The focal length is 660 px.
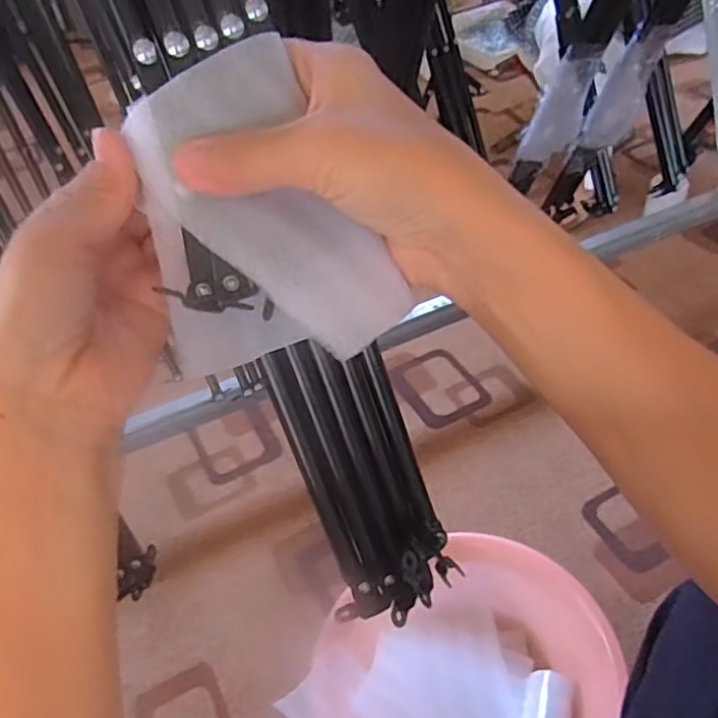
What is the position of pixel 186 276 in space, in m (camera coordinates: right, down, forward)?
(-0.063, -0.030, 0.251)

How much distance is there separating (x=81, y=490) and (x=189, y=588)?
2.821 ft

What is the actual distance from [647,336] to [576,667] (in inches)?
28.75

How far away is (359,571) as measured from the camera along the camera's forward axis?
298 millimetres

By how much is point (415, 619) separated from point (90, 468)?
0.718 metres

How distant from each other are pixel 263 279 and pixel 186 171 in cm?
4.5

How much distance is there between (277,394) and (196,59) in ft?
0.414

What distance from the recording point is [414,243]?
0.744 ft

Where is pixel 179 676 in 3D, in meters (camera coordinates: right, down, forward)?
(-0.253, 0.449, 0.922)

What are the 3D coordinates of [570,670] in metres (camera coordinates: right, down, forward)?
(0.271, 0.400, 0.818)

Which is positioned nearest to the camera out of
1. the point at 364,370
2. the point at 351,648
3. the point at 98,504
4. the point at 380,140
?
the point at 380,140

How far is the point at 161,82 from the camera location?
0.240m

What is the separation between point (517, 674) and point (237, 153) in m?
0.817

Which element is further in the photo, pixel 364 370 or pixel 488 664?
pixel 488 664

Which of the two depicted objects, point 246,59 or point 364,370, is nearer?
point 246,59

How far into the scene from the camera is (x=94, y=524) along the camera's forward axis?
23.2 cm

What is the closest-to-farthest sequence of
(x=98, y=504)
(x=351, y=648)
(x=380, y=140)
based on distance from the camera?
1. (x=380, y=140)
2. (x=98, y=504)
3. (x=351, y=648)

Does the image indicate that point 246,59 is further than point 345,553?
No

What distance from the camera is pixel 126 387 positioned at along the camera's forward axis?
0.790 ft

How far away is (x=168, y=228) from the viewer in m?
0.249

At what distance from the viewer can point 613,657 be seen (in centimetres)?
77.6

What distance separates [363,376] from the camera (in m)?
0.289

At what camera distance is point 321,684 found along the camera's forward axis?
2.597 feet
